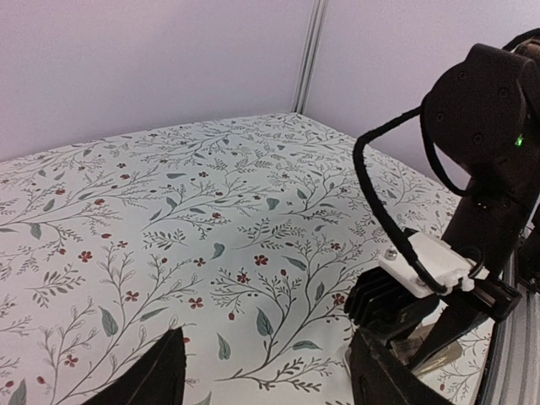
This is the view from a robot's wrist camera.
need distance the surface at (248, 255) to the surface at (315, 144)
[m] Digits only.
0.420
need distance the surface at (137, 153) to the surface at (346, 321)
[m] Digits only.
0.437
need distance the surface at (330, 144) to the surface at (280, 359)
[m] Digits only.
0.567
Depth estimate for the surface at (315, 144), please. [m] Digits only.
0.670
